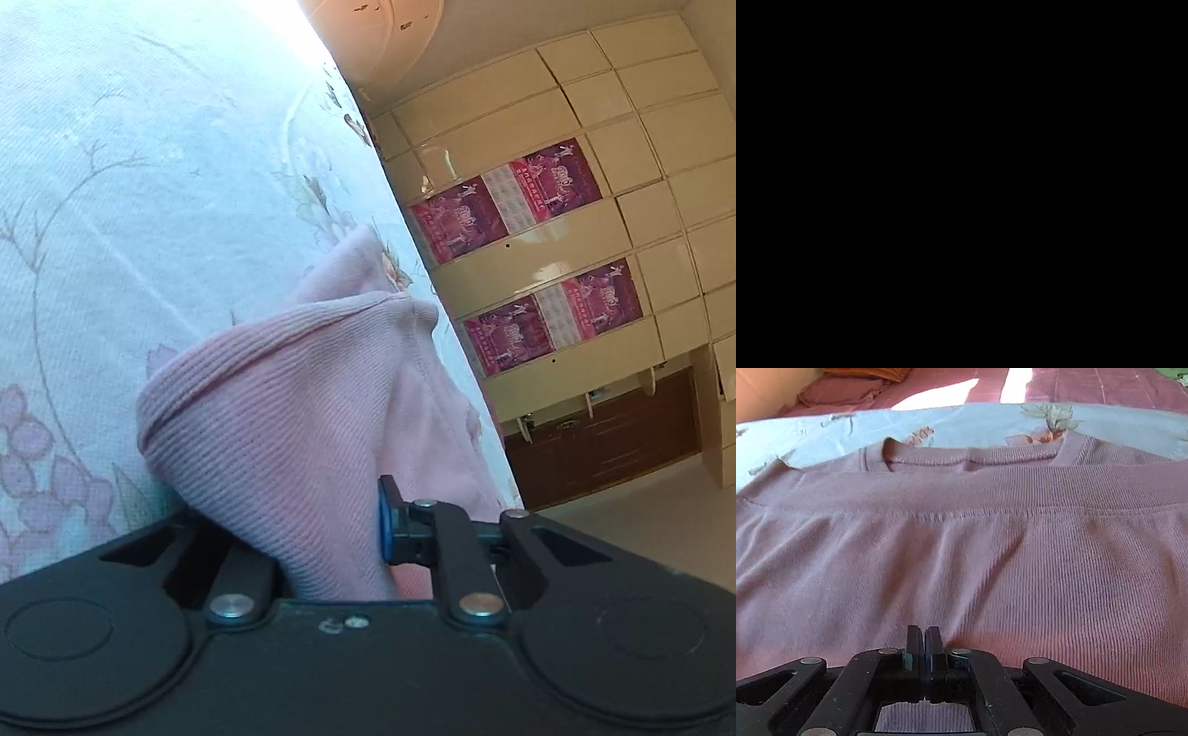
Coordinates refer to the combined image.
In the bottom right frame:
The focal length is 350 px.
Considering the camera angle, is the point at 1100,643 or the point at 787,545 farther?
the point at 787,545

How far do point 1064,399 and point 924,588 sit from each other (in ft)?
2.962

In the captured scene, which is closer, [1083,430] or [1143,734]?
[1143,734]

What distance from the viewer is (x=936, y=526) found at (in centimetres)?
22.0

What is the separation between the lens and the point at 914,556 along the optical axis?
0.671ft

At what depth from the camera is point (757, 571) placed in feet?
0.739

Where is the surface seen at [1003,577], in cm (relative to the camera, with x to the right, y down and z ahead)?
(2.2, 1.3, 18.7)

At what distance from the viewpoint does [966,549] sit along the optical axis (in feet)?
0.668

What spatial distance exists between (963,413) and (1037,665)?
12.55 inches

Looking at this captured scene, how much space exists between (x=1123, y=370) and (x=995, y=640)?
4.272 ft

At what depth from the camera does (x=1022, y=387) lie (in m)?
1.056

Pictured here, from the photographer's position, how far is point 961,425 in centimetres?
34.0

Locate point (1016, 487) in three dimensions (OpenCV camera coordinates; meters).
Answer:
(0.038, -0.044, 0.240)

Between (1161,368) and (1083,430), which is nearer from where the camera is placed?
(1083,430)

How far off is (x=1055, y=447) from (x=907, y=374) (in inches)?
58.78

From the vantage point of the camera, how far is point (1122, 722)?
2.36 inches

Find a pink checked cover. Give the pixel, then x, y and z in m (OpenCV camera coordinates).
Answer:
(1087, 369), at (0.469, -0.651, 1.113)

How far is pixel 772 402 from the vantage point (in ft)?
4.075
